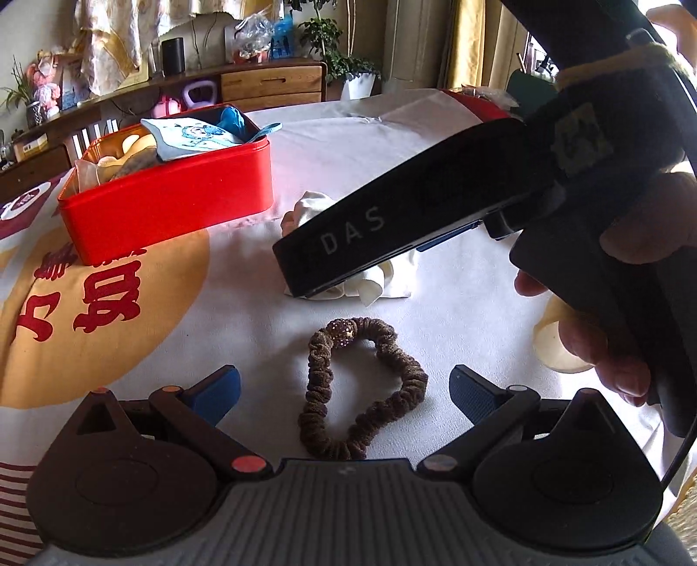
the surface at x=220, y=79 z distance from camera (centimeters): 119.6
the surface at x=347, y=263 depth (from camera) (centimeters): 8.6
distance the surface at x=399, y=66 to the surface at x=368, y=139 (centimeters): 146.8
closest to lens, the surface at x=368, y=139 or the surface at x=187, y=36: surface at x=368, y=139
